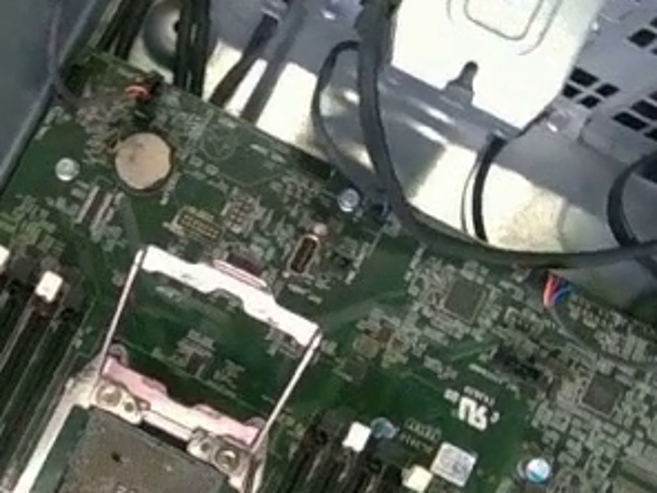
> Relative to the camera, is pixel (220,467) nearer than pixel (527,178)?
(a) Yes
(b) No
(a)
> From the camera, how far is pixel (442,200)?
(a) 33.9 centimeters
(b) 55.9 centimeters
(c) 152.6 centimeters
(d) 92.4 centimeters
(a)
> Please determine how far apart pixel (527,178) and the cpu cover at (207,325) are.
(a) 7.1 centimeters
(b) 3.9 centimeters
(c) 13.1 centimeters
(c)
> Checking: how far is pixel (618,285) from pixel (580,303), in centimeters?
2.3 centimeters.
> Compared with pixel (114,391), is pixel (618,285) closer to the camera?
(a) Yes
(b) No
(b)
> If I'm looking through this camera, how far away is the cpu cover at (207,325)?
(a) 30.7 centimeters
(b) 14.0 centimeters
(a)
